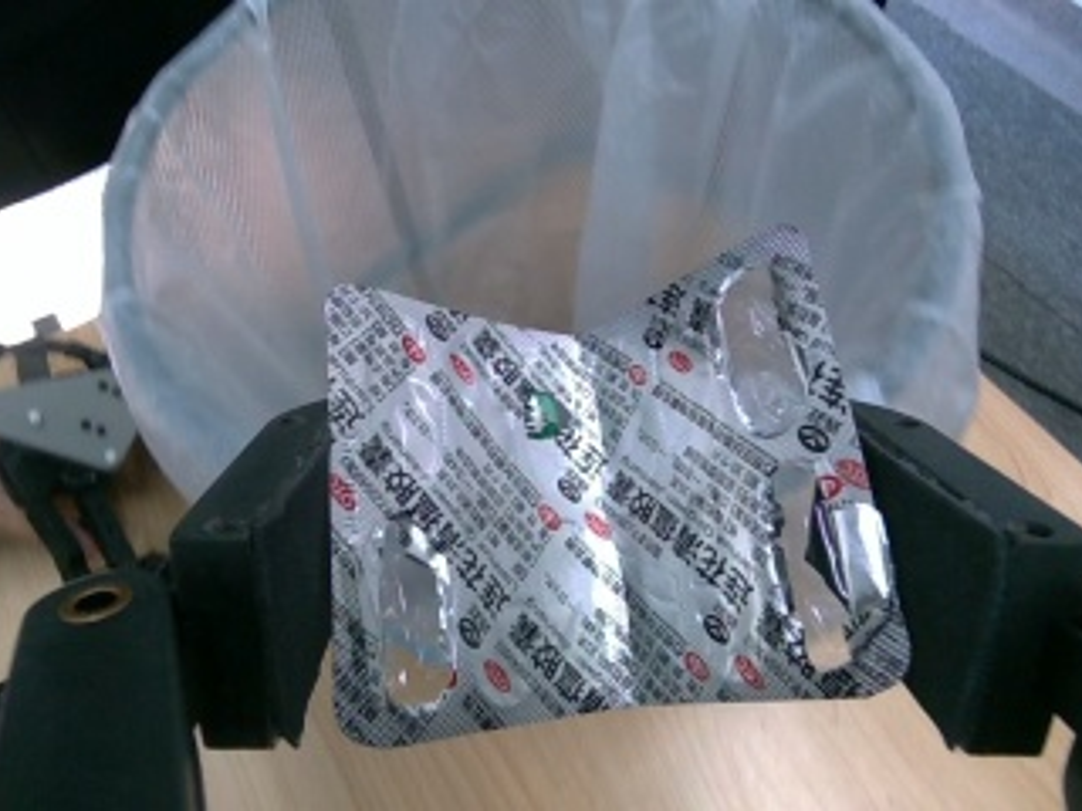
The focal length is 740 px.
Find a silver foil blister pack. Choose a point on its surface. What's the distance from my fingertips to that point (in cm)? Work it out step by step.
Where the fingertips would meet: at (580, 461), depth ≈ 11.2 cm
Silver foil blister pack: at (610, 535), depth ≈ 8.5 cm
Ahead = object depth - fingertip depth = 8.5 - 11.2 = -2.7 cm
Right of the fingertips ≈ 0.1 cm
Down from the fingertips ≈ 0.7 cm
Distance = √(ahead² + right² + down²) = √((-2.7)² + 0.1² + 0.7²) = 2.8 cm
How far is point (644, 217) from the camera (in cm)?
32.3
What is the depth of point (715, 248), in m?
0.32
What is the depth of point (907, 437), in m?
0.09
